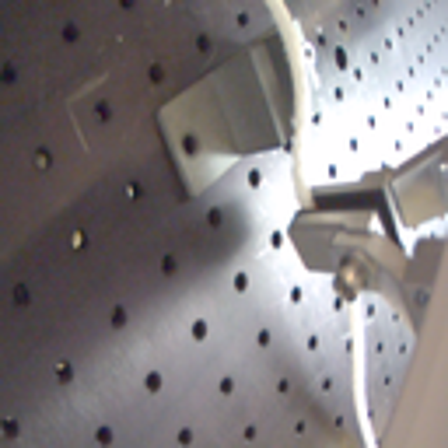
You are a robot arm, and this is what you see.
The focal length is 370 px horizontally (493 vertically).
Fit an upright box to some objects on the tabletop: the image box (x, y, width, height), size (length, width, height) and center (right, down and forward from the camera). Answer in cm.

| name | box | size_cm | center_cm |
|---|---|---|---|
| metal bracket | [158, 35, 132, 161] | [4.7, 2.9, 2.9] | [0.4, -3.1, 13.7] |

